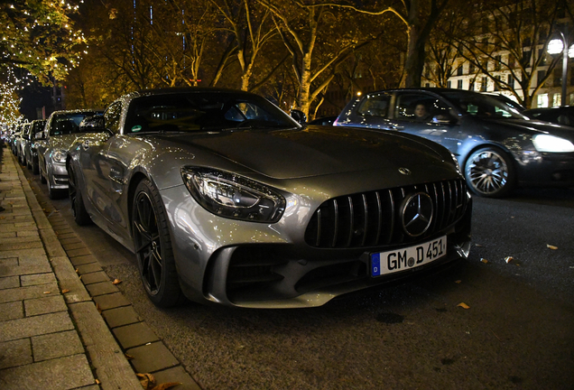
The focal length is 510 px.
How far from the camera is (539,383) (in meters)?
2.22

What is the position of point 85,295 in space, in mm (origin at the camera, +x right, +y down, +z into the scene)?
(-1350, 673, 3438)

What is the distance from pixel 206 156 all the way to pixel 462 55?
100 ft

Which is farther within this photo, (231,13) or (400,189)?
(231,13)

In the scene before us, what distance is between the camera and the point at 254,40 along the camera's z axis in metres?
25.0

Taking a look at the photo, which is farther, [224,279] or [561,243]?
[561,243]

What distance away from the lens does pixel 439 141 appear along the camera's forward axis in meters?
7.86

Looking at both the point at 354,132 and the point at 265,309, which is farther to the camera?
the point at 354,132

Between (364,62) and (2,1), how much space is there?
117ft

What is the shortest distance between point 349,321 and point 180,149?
1446 millimetres

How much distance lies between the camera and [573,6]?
23.8 meters

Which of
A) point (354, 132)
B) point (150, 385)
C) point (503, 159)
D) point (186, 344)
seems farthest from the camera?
point (503, 159)

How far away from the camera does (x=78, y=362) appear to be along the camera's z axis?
245cm

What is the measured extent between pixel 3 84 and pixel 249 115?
29.3 m

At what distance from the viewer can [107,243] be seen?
204 inches

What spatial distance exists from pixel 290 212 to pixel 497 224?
357 cm

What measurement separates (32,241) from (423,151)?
3.87m

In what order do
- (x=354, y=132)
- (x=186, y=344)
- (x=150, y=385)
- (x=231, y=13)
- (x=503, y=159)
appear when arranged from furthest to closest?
(x=231, y=13), (x=503, y=159), (x=354, y=132), (x=186, y=344), (x=150, y=385)

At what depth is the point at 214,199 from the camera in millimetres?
2703

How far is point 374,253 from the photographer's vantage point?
2.76m

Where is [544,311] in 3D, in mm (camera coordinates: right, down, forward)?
(1504, 677, 2998)

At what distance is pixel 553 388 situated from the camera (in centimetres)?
218

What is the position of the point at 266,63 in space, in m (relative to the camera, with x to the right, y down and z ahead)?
(-1.40, -9.07, 35.47)
